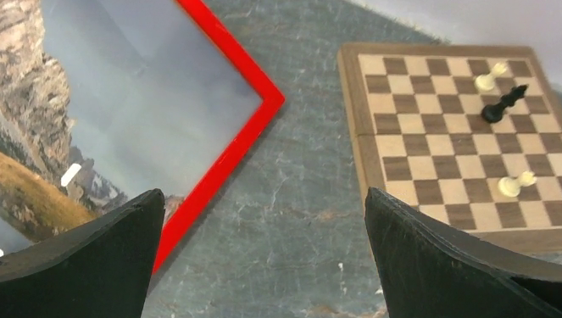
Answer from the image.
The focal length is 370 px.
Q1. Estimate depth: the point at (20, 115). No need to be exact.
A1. Somewhere near 30 centimeters.

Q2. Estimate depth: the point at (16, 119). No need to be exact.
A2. Somewhere near 30 centimeters.

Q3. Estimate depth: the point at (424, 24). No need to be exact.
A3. Somewhere near 56 centimeters.

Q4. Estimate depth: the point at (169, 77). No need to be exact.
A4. Somewhere near 38 centimeters.

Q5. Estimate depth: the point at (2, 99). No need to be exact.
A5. Somewhere near 29 centimeters.

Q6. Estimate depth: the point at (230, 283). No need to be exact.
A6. Somewhere near 37 centimeters.

